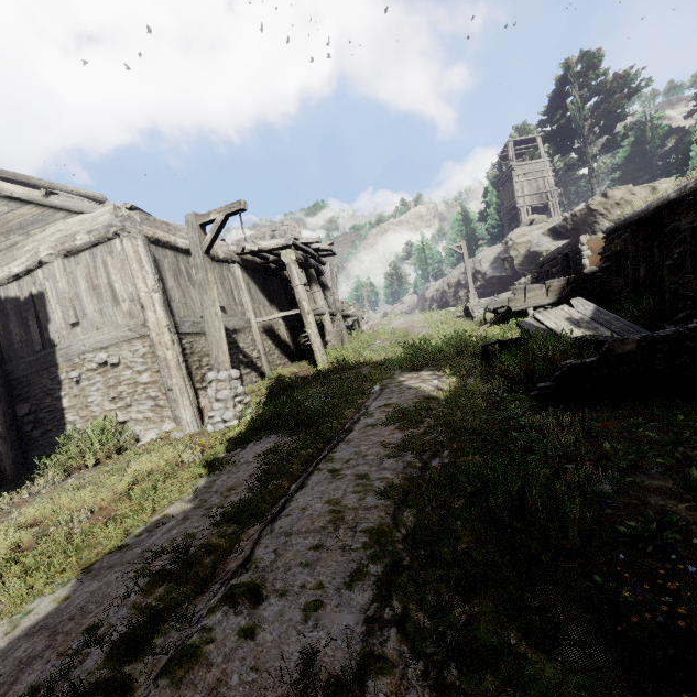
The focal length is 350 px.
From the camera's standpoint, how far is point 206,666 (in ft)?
6.87

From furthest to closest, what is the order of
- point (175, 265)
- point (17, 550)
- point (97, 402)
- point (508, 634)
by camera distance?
point (175, 265) > point (97, 402) > point (17, 550) > point (508, 634)

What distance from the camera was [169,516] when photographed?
398cm

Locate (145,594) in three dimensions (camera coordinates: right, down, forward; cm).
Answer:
(-163, 198, 284)

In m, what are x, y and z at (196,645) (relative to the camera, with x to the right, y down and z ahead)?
(-0.98, 1.91, 2.26)

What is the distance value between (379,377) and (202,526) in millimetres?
5921

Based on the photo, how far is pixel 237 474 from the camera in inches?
189

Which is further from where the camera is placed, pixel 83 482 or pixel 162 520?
pixel 83 482

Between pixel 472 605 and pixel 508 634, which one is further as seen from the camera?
pixel 472 605

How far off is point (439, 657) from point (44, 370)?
1081cm

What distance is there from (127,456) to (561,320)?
9369 mm

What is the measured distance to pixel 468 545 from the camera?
8.14 ft

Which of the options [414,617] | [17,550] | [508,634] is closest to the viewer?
[508,634]

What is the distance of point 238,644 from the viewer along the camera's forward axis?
86.1 inches

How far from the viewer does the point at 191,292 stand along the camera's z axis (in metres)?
9.99

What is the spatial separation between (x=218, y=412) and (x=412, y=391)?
4191 millimetres

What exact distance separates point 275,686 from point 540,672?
1358mm

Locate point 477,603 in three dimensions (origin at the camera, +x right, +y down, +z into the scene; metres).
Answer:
(0.79, 1.57, 2.16)

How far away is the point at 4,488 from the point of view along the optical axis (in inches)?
283

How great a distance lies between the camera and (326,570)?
2624 mm

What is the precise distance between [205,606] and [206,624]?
20cm

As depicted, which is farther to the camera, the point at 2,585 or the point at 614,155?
the point at 614,155

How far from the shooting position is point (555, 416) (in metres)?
4.50
